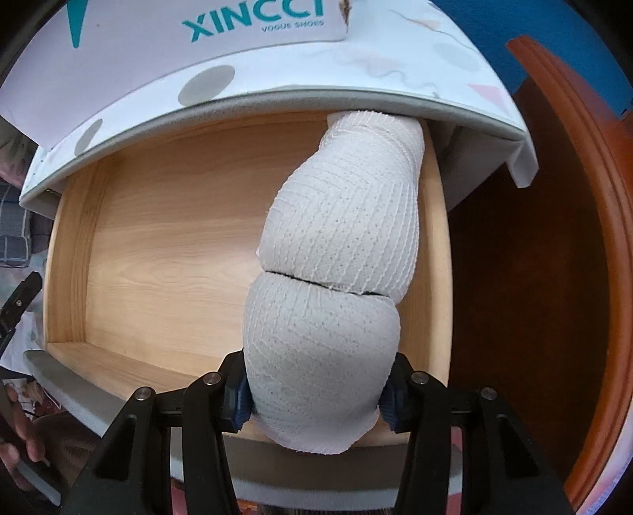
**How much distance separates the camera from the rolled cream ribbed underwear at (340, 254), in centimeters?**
Around 6.8 cm.

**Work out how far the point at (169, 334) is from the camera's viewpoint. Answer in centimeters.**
Around 20.3 cm.

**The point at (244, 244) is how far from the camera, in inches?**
Around 8.4 in.

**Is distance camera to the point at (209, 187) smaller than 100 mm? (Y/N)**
N.

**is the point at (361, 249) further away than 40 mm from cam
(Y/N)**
Y.

